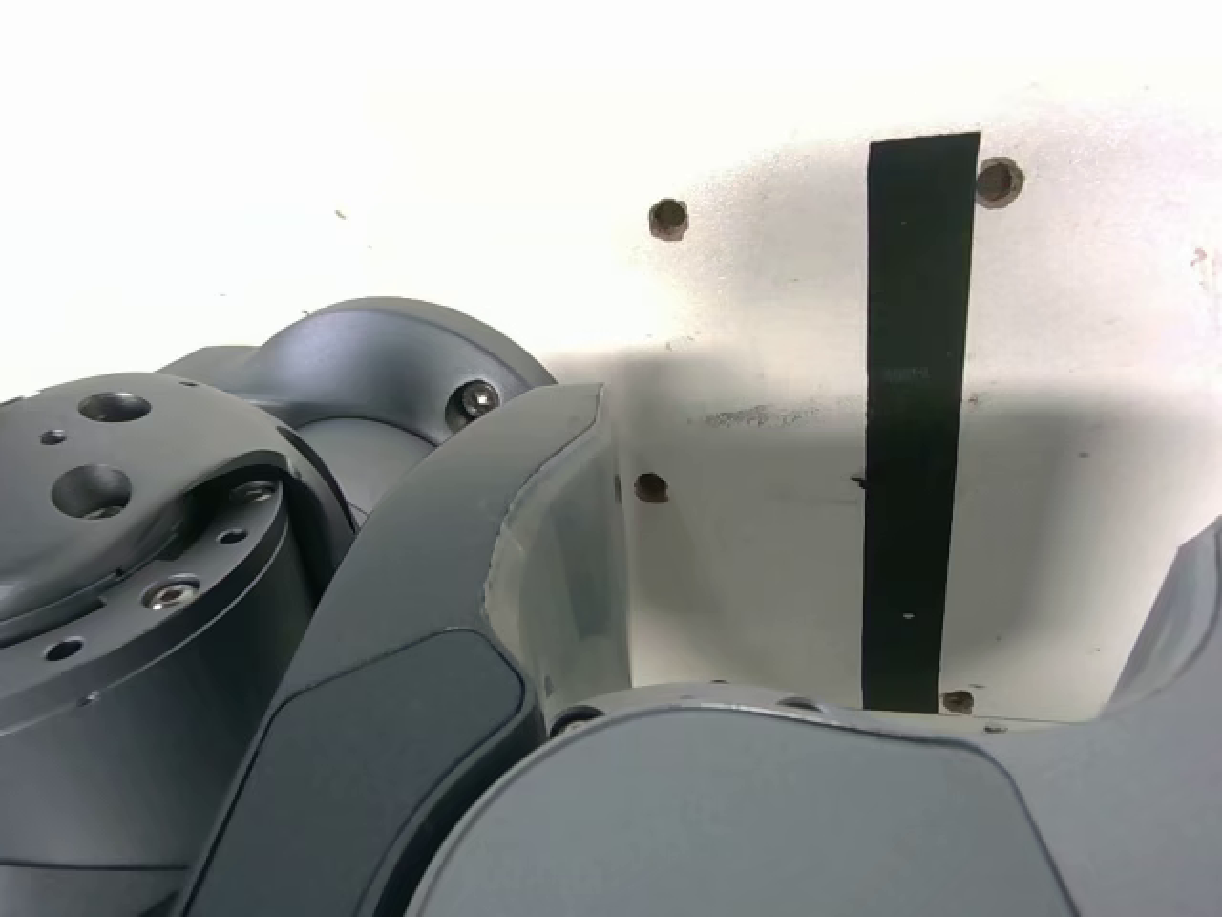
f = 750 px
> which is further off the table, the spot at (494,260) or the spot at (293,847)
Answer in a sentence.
The spot at (293,847) is higher.
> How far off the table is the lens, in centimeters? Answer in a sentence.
The camera is at 16.3 cm.
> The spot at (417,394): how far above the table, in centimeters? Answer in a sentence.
It's 1.7 cm up.
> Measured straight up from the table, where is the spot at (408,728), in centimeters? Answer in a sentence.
It's 12.1 cm up.
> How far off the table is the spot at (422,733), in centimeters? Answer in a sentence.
Its height is 12.1 cm.
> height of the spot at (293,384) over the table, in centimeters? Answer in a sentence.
Its height is 2.0 cm.
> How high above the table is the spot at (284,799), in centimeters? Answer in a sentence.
It's 12.9 cm up.
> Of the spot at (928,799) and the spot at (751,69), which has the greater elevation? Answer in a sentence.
It's the spot at (928,799).
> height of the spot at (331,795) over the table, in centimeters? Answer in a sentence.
Its height is 12.8 cm.
